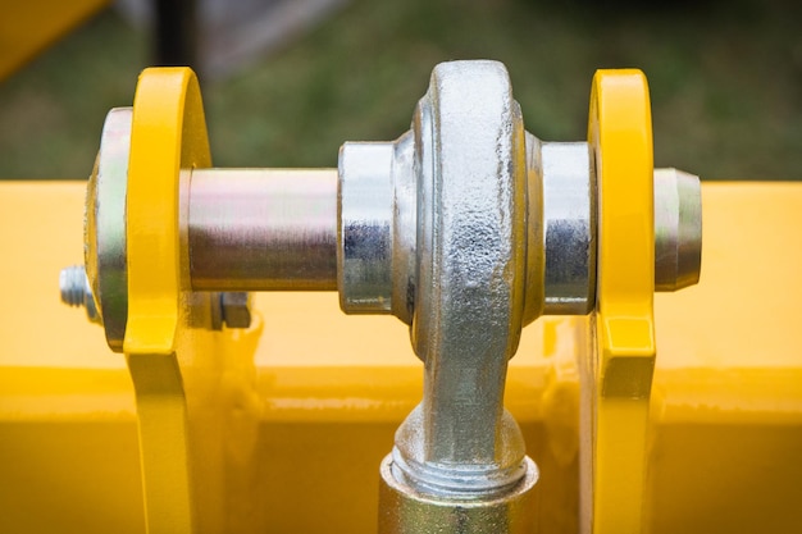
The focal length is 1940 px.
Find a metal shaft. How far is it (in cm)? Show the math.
Location: (263, 229)
Edge pixels: (188, 229), (336, 229)
Span in the image = 336 - 188 = 148 px
Real span: about 3.1 cm
Distance = focal length * real span / span in the image = 1940 * 3.1 / 148 = 40.6 cm
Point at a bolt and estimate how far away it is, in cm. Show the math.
Location: (78, 291)
Edge pixels: (65, 268), (95, 322)
Span in the image = sqrt((95 - 65)^2 + (322 - 268)^2) = 62 px
Real span: about 1.4 cm
Distance = focal length * real span / span in the image = 1940 * 1.4 / 62 = 43.8 cm
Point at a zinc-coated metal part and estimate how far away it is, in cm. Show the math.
Location: (464, 284)
Edge pixels: (460, 496), (475, 62)
Span in the image = sqrt((475 - 460)^2 + (496 - 62)^2) = 434 px
Real span: about 8.6 cm
Distance = focal length * real span / span in the image = 1940 * 8.6 / 434 = 38.4 cm
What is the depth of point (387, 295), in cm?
39.7
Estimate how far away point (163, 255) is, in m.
0.393
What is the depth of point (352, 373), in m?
0.468
